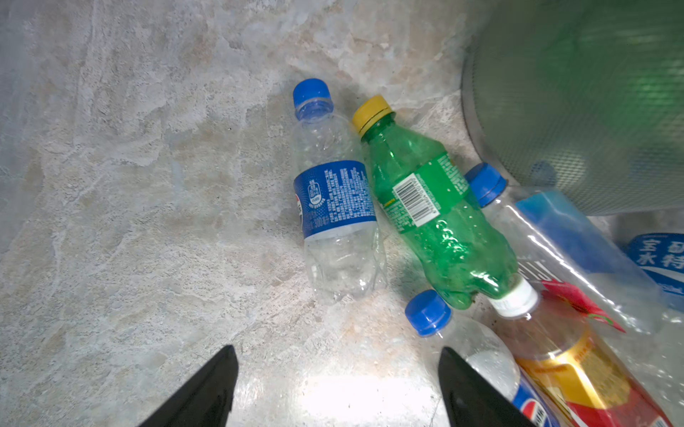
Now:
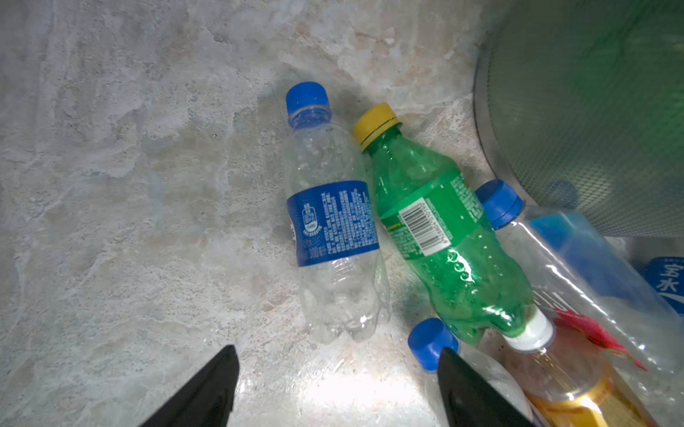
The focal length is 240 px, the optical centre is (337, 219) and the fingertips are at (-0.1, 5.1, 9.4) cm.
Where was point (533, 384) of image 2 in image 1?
[521, 348]
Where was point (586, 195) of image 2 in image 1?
[564, 175]
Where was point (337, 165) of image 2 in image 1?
[338, 147]
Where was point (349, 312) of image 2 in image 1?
[349, 278]
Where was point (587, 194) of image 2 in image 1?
[565, 174]
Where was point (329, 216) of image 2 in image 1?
[331, 190]
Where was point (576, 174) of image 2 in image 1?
[554, 156]
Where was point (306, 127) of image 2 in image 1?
[311, 116]
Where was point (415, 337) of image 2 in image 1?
[411, 305]
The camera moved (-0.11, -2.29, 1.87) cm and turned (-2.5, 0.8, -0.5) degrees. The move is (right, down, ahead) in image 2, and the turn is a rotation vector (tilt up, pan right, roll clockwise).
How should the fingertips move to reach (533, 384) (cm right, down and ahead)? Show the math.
Same point in image 1: (521, 348)
Lens distortion: small
With the camera's turn undone = (521, 348) rotated by (2.5, -0.8, 0.5) degrees = (511, 335)
Shift in y = 335 - 384 = -49 px
Pixels from centre = 335 - 219 = 116 px
Depth = (focal length * move down - pixels from centre * move ahead) / shift = (240 * (-2.29) - 116 * 1.87) / (-49) = (-549.6 - 216.92) / (-49) = -766.52 / (-49) = 15.6 cm
Right of the camera ≈ 12.8 cm
Down from the camera ≈ 10.0 cm
From the fingertips = (right, down, depth) - fingertips = (12.8, 10.0, 15.6) - (-0.1, 5.1, 9.4) = (12.9, 4.9, 6.2) cm
Between the fingers? no
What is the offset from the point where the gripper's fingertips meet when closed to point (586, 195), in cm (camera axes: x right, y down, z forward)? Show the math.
Same point in image 1: (564, 175)
Lens distortion: small
With the camera's turn undone = (564, 175) rotated by (2.5, -0.8, 0.5) degrees = (560, 167)
Shift in y = 167 - 195 = -28 px
Pixels from centre = 167 - 219 = -52 px
Depth = (focal length * move down - pixels from centre * move ahead) / shift = (240 * (-2.29) - (-52) * 1.87) / (-28) = (-549.6 - (-97.24)) / (-28) = -452.36 / (-28) = 16.2 cm
Right of the camera ≈ 16.9 cm
Down from the camera ≈ -1.5 cm
From the fingertips = (right, down, depth) - fingertips = (16.9, -1.5, 16.2) - (-0.1, 5.1, 9.4) = (17.0, -6.6, 6.8) cm
Between the fingers? no
